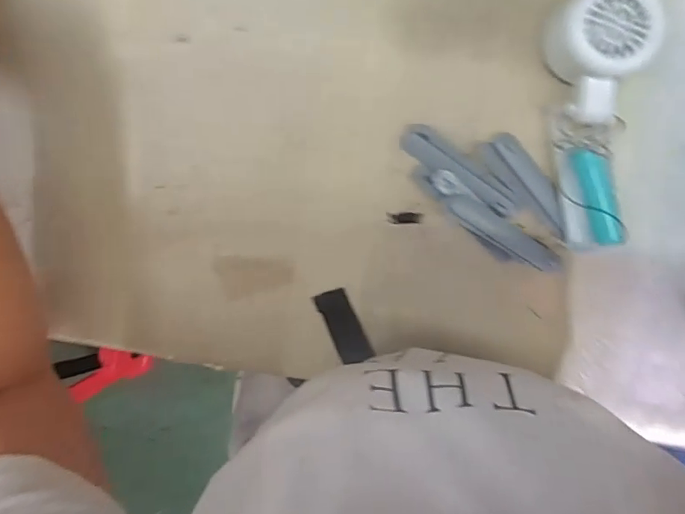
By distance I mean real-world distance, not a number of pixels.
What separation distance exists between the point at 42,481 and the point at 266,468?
0.12 m

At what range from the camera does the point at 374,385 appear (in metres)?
0.27

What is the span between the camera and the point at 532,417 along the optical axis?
25.0cm

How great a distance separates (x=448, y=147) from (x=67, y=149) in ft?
0.90

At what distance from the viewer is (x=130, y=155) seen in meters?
0.37

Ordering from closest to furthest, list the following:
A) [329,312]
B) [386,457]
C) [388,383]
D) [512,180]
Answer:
[386,457] < [388,383] < [512,180] < [329,312]

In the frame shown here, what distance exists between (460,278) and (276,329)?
145 mm

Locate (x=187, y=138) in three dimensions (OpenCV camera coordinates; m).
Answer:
(-0.112, -0.086, 0.366)

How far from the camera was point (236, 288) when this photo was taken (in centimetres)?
38.9

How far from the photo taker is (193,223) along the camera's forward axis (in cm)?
38.0

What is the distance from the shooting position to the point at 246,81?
1.164 ft

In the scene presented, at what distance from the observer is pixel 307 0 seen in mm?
338

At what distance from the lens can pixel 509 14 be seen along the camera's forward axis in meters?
0.32

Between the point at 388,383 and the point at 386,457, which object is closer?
the point at 386,457

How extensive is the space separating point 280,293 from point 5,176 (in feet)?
0.70

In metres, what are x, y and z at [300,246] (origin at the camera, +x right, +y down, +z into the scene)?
(-0.031, -0.009, 0.379)

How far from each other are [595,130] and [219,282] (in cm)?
28.8

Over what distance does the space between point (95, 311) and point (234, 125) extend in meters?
0.18

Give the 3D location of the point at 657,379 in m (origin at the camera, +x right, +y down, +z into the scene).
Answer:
(0.240, 0.093, 0.383)

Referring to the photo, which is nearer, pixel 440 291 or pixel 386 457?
pixel 386 457

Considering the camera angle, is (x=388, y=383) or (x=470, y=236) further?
(x=470, y=236)

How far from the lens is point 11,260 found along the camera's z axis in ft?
1.07

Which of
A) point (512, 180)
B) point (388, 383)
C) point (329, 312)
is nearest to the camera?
point (388, 383)
